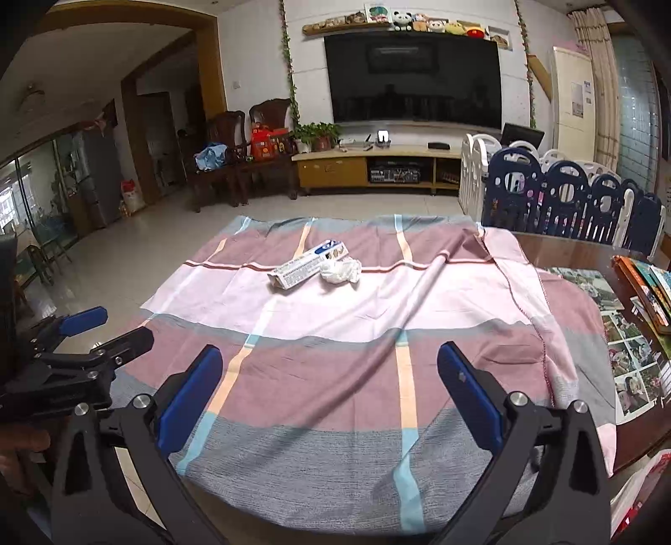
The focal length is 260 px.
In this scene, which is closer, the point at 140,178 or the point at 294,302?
the point at 294,302

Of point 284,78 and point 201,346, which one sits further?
point 284,78

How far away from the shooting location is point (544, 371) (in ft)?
0.650

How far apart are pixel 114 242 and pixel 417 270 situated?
3.453m

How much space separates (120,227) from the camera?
111.66 inches

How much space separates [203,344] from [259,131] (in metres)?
2.326

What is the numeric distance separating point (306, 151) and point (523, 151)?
5.898ft

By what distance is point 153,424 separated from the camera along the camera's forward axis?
0.180 ft

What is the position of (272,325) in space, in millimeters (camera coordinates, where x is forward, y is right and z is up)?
(327, -79, -70)

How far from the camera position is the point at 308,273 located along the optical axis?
1.285 feet

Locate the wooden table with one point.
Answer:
(587,256)

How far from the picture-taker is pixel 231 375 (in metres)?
0.263

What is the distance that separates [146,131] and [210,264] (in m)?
4.546

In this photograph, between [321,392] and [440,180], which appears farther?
[440,180]

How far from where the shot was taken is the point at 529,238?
444 mm

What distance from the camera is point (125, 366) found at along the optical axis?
26.7 cm

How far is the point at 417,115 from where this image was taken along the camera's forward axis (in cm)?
201.3

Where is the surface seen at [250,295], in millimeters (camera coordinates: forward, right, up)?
(384, -126, -35)
